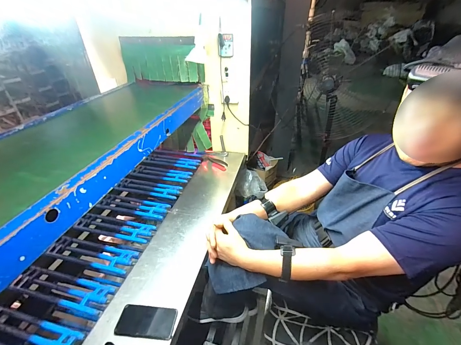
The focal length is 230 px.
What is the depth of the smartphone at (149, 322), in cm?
67.2
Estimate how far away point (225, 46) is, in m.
1.100
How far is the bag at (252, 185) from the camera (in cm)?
164.9
